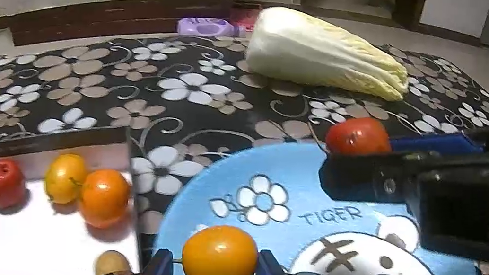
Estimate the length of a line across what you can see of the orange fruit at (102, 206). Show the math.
Real size ≈ 3.9 cm
Opposite edges: (98, 228), (110, 169)
Apparent size = √((110 - 98)² + (228 - 169)²) = 60 px
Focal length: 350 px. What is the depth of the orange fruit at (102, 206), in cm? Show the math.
Depth = focal length × real size / apparent size = 350 × 3.9 / 60 = 22.8 cm
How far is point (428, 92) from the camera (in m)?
0.440
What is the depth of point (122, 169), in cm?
27.8
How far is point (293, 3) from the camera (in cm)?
202.8
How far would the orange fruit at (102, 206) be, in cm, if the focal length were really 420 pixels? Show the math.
Depth = focal length × real size / apparent size = 420 × 3.9 / 60 = 27.3 cm
